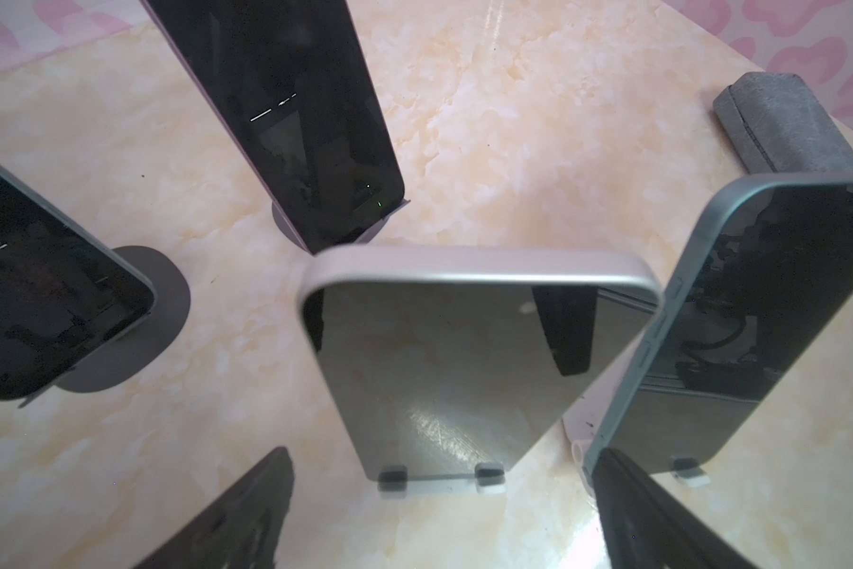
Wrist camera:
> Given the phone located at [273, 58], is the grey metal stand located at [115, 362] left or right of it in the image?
Left.
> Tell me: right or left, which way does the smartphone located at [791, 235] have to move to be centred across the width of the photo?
Left.
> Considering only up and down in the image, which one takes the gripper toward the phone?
Up.
